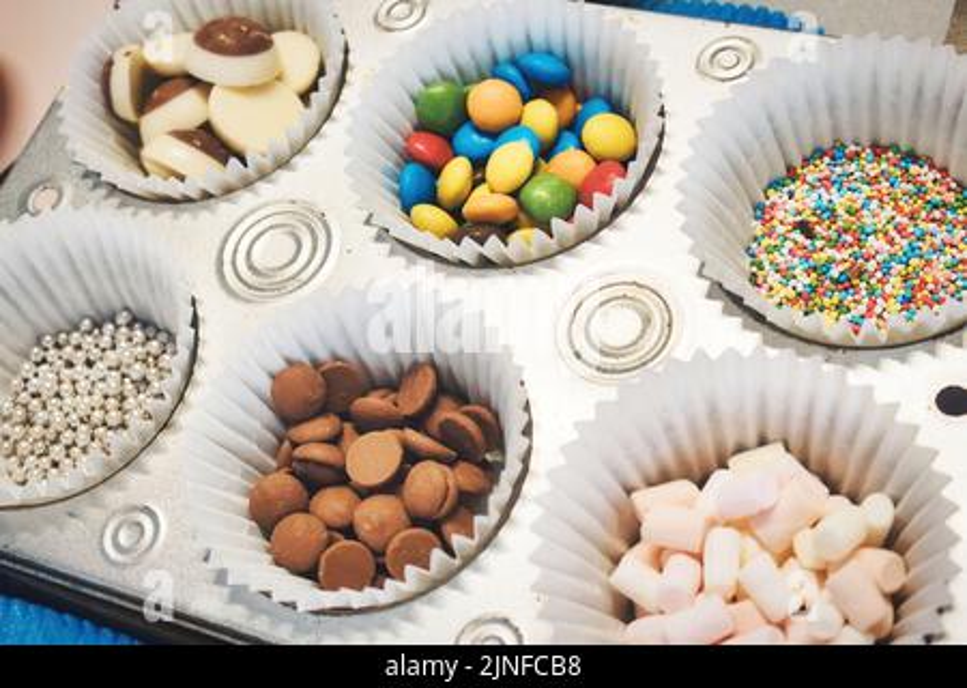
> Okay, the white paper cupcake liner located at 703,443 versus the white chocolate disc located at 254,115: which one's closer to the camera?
The white paper cupcake liner.
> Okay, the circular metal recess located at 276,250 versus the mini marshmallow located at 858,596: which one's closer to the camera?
The mini marshmallow.
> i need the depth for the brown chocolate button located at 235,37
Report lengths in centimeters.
35.4 cm.
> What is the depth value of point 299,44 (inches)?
14.4 in.
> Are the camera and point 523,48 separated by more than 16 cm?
Yes.
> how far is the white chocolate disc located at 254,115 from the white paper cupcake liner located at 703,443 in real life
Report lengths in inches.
4.9 in.
